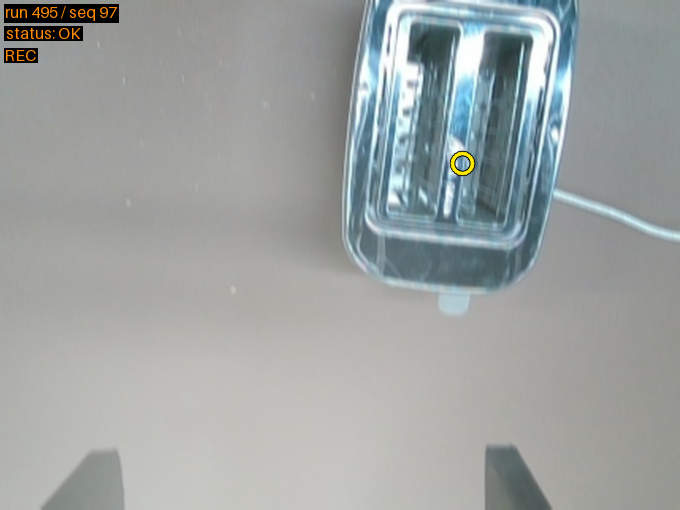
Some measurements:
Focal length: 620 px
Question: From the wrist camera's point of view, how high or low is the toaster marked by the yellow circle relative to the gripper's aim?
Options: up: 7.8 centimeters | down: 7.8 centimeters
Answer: up: 7.8 centimeters

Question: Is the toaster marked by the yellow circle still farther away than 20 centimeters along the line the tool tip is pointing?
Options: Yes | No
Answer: Yes

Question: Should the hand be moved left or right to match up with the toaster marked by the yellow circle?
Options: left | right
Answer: right

